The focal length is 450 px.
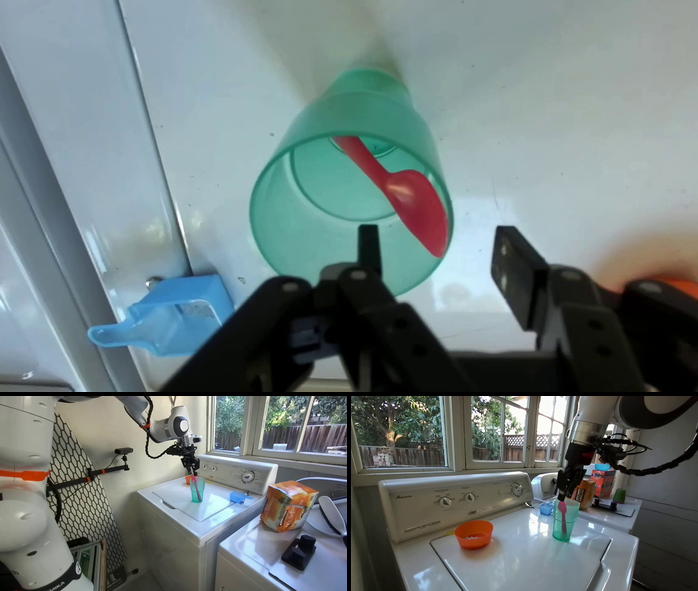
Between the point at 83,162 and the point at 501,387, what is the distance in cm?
36.4

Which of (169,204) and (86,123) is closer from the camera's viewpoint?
(86,123)

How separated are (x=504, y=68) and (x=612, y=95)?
7.6 centimetres

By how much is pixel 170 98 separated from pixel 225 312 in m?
0.193

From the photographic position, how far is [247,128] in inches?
12.88

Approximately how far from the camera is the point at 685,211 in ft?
1.104

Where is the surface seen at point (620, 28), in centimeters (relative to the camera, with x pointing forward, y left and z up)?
(27.6, -16.7, 10.3)

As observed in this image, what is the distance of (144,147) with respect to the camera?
1.126 ft

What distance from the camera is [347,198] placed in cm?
27.2

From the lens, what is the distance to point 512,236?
15.3 cm

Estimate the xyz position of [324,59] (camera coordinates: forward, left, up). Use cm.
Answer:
(29.7, 1.6, 9.1)

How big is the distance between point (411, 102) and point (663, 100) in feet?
0.549

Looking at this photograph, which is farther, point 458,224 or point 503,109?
point 458,224

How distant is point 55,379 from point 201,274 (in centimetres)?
25.9

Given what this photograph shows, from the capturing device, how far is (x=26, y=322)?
45.7cm

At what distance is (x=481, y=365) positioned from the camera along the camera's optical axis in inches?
3.60

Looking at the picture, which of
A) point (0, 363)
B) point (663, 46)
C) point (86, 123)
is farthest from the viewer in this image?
point (0, 363)

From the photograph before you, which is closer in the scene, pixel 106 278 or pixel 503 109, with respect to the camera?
pixel 503 109

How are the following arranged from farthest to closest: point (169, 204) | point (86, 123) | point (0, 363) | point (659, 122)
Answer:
point (0, 363) → point (169, 204) → point (86, 123) → point (659, 122)

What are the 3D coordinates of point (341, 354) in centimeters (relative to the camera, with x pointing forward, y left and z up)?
(12.3, 0.2, -4.4)

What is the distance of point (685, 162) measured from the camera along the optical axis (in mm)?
317

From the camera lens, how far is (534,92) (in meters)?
0.298

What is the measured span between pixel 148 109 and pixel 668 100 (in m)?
0.358
